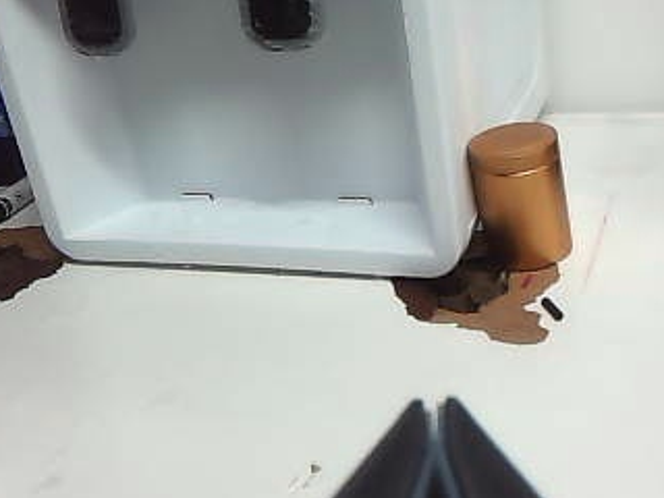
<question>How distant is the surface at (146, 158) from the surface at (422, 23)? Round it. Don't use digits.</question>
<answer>Twenty-two centimetres</answer>
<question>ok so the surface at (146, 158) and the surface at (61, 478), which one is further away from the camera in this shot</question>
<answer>The surface at (146, 158)</answer>
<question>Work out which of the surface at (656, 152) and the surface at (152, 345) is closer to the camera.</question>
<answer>The surface at (152, 345)</answer>
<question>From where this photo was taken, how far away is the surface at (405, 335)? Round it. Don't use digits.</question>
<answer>Forty-five centimetres</answer>
